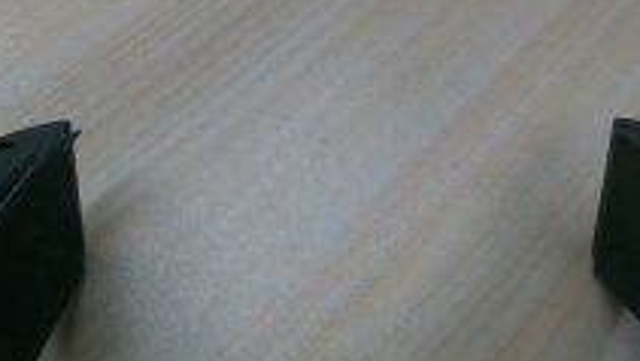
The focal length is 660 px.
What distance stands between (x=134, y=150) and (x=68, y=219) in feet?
0.085

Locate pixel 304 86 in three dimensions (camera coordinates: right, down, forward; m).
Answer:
(-0.003, -0.017, 0.115)

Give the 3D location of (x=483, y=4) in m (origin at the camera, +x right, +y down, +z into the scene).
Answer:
(0.031, -0.034, 0.124)

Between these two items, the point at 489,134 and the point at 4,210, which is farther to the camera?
the point at 489,134

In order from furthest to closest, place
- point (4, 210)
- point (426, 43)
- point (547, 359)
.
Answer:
point (426, 43), point (547, 359), point (4, 210)

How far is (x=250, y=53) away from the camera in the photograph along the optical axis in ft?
0.383

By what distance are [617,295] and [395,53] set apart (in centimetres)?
5.3

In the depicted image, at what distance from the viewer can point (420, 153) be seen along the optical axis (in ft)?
0.365

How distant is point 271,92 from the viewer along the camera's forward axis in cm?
11.4

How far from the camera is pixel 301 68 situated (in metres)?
0.116

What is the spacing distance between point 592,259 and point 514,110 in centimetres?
2.7

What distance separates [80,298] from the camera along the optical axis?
0.324ft

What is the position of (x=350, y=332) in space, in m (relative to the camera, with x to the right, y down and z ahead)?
(0.004, 0.022, 0.099)

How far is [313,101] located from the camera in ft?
0.373

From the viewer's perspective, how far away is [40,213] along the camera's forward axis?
2.90 inches

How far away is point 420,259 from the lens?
104 mm

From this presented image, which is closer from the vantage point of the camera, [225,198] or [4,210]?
[4,210]

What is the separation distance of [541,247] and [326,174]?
0.036 metres

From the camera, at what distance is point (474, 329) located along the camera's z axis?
0.330 feet

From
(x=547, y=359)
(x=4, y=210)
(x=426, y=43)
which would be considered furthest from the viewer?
(x=426, y=43)

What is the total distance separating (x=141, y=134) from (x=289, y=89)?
0.027 m

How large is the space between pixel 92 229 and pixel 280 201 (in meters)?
0.030
